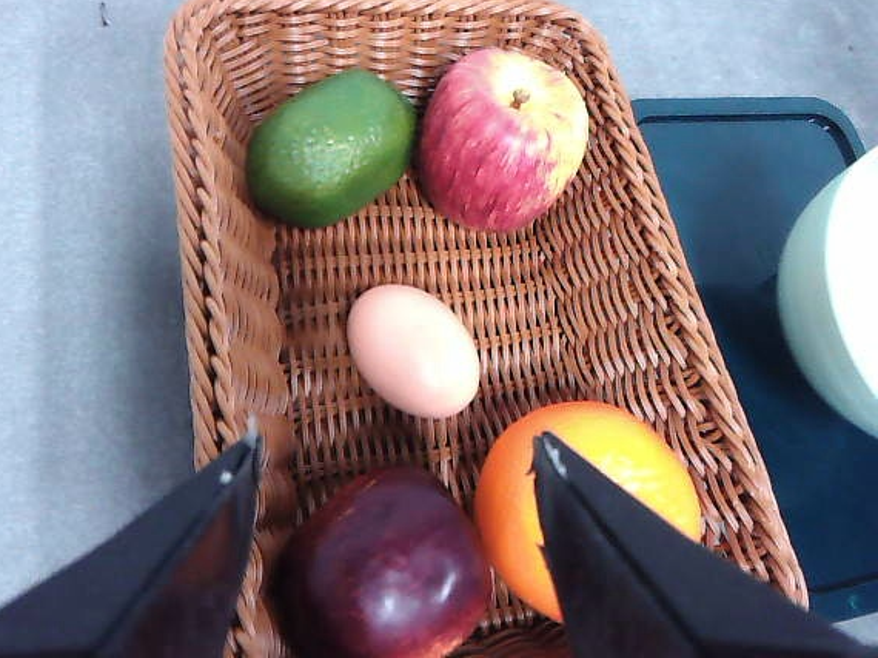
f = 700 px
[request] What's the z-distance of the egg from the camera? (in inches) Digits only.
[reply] 10.4
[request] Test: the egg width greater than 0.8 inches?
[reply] yes
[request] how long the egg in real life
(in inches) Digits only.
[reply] 2.4
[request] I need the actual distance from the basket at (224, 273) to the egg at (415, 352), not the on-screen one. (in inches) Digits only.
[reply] 3.0
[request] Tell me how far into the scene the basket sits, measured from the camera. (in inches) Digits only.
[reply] 9.8
